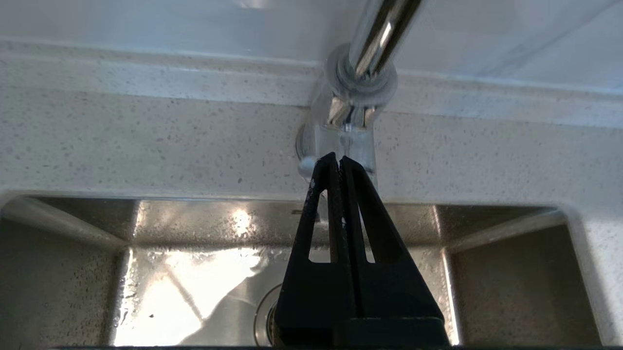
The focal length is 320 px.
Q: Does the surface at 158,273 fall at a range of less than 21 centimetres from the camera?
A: No
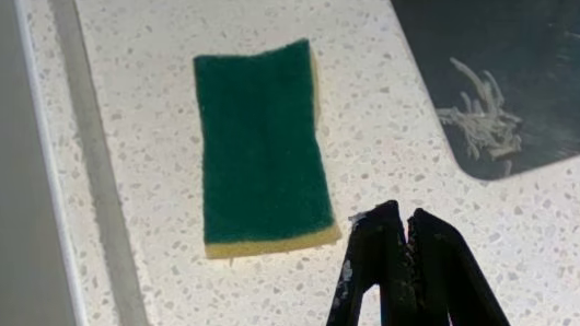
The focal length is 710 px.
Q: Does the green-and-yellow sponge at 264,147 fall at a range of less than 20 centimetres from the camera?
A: No
